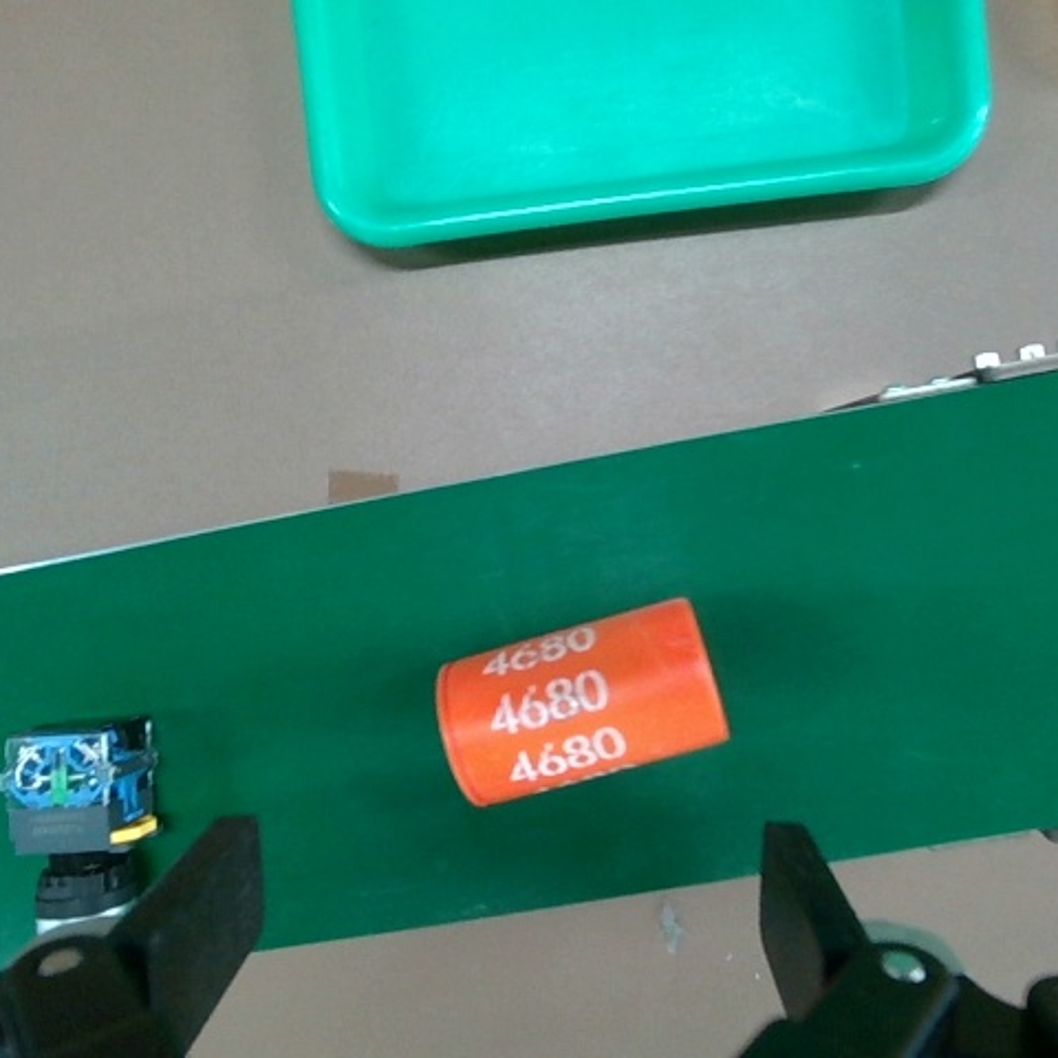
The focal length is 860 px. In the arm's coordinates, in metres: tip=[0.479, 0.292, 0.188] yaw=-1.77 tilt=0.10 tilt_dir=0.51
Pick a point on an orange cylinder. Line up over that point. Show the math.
Orange cylinder: pixel (576, 702)
Going straight down, the gripper lands at: (541, 772)
Error right in the image ≈ 0.009 m
Error up in the image ≈ 0.017 m
Image right, in the arm's axes = (cos(yaw), sin(yaw)) = (cos(-1.77), sin(-1.77)) = (-0.198, -0.980)
Image up, in the arm's axes = (-sin(yaw), cos(yaw)) = (0.980, -0.198)
Move = error right × image right + error up × image up = 0.009 × (-0.198, -0.980) + 0.017 × (0.980, -0.198) = (0.015, -0.012) m
New position = tip + move = (0.479, 0.292) + (0.015, -0.012) = (0.494, 0.280) m
Distance to move = √(0.015² + (-0.012)²) = 0.019 m
Already lined up (within 0.02 m)? 0.019 < 0.02, so yes
